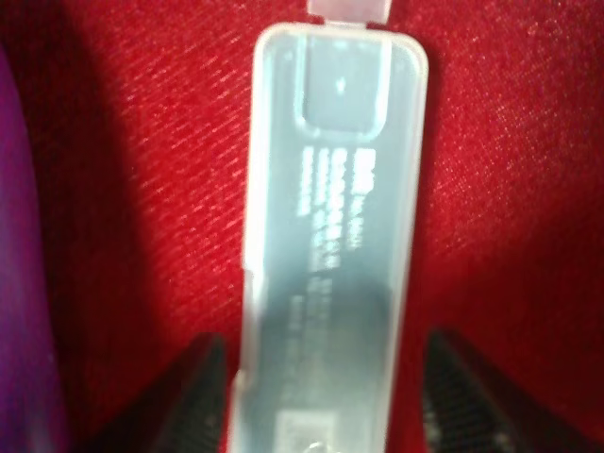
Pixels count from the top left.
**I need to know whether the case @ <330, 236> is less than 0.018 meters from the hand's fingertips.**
Nope.

